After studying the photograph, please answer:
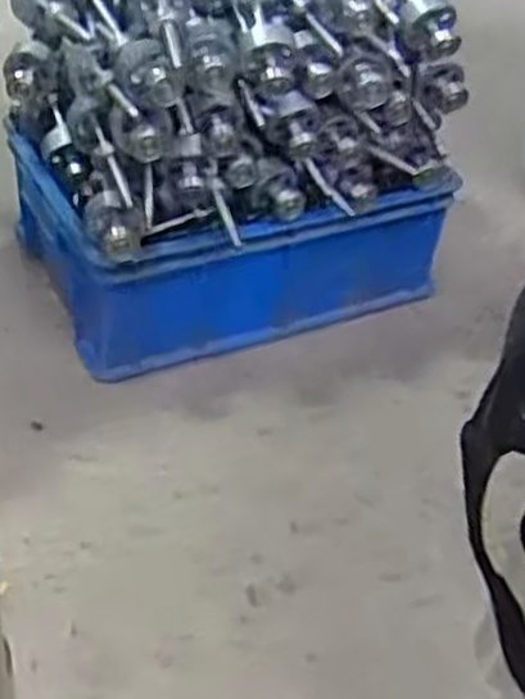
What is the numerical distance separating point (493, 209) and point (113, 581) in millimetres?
713

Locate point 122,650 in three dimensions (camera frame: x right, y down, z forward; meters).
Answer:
(-0.101, 0.215, 0.733)

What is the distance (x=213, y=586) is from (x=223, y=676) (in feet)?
0.239

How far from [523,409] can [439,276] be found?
26.46 inches

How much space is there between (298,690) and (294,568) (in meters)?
0.102

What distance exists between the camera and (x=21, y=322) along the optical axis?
1.017m

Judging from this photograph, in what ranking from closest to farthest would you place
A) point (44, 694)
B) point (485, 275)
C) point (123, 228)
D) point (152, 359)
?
1. point (44, 694)
2. point (123, 228)
3. point (152, 359)
4. point (485, 275)

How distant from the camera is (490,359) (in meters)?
1.012

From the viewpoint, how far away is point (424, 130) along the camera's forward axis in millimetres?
969

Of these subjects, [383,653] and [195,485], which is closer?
[383,653]

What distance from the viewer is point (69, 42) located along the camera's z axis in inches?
37.32

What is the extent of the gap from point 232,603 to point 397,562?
14.1 centimetres

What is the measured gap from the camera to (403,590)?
807 mm

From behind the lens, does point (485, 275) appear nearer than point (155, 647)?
No

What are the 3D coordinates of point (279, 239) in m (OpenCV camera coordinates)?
(0.016, -0.105, 0.930)

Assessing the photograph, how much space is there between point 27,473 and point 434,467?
353mm

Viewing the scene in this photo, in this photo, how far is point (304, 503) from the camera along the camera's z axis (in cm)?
85.9

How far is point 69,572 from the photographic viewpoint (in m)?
0.779

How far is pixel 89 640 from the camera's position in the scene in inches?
29.01

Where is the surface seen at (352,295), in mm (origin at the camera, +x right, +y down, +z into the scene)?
(95, -58, 1052)

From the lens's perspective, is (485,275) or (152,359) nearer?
(152,359)

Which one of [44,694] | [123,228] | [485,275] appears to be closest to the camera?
[44,694]

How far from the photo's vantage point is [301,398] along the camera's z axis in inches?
37.64
